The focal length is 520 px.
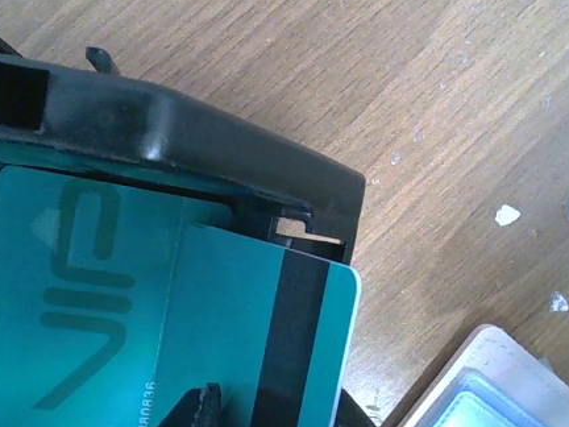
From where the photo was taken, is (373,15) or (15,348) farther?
(373,15)

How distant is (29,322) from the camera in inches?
4.49

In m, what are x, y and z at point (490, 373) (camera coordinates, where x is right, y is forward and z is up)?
(0.058, 0.147, -0.045)

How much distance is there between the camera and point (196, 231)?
0.370 feet

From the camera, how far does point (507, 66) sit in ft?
0.487

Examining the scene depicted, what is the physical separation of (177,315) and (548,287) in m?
0.109

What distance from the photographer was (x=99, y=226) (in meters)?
0.115

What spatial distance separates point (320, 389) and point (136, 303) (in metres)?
0.059

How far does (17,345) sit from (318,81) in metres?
0.100

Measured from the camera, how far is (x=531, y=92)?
0.150 m

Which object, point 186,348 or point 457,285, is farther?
point 457,285

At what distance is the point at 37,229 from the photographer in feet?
0.368

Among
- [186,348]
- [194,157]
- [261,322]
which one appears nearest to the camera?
[194,157]

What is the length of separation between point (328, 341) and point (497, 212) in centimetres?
9.4

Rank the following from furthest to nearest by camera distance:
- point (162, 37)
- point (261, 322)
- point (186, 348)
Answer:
point (162, 37)
point (186, 348)
point (261, 322)

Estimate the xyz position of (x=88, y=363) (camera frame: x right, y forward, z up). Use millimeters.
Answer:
(-46, 117, -35)

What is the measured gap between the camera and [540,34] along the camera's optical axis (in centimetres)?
15.0

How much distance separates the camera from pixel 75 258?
11.4 cm

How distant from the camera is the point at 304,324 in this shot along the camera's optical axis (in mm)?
78

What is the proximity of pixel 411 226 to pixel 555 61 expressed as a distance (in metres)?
0.063

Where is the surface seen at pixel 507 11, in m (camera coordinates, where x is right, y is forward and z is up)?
(0.062, 0.148, 0.056)

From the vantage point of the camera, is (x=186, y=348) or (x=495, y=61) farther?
(x=495, y=61)
